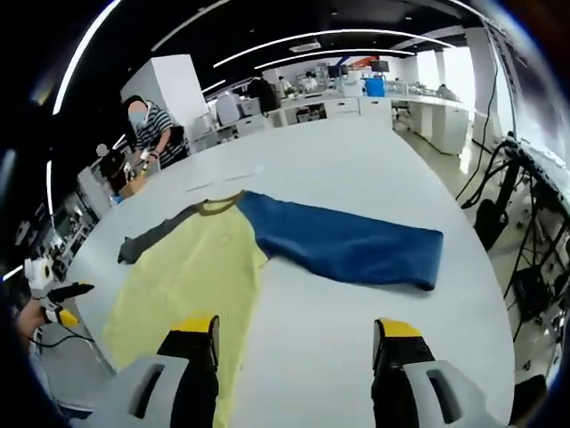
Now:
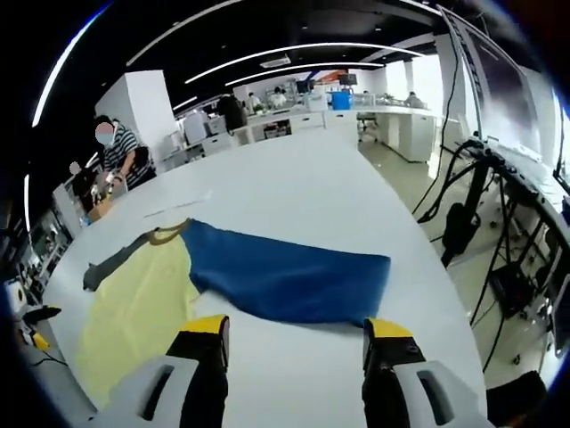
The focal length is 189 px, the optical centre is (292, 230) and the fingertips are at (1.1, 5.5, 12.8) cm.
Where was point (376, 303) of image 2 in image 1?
[435, 272]
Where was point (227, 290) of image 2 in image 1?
[301, 255]
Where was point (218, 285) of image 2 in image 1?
[290, 251]
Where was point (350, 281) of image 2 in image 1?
[412, 250]
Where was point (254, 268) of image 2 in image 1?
[323, 236]
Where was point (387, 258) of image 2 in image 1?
[441, 233]
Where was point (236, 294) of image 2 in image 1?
[311, 258]
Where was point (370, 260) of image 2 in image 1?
[427, 234]
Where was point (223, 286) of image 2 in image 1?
[296, 251]
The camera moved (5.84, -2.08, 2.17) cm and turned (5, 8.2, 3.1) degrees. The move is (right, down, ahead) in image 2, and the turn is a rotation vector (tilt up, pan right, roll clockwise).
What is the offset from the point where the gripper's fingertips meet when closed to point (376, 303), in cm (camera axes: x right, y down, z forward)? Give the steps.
Same point in image 1: (435, 272)
Lens distortion: too large to triangulate
Depth by eye ≈ 16.8 cm
Right of the camera ≈ 8.5 cm
Down from the camera ≈ 7.4 cm
Offset = (right, down, depth) − fingertips = (8.5, 7.4, 16.8) − (1.1, 5.5, 12.8) = (7.4, 1.9, 4.0) cm
Between the fingers? no
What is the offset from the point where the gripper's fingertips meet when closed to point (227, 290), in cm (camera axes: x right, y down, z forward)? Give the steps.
Same point in image 1: (301, 255)
Lens distortion: too large to triangulate
Depth by eye ≈ 22.0 cm
Right of the camera ≈ -8.2 cm
Down from the camera ≈ 7.5 cm
Offset = (right, down, depth) − fingertips = (-8.2, 7.5, 22.0) − (1.1, 5.5, 12.8) = (-9.3, 2.0, 9.2) cm
Between the fingers? no
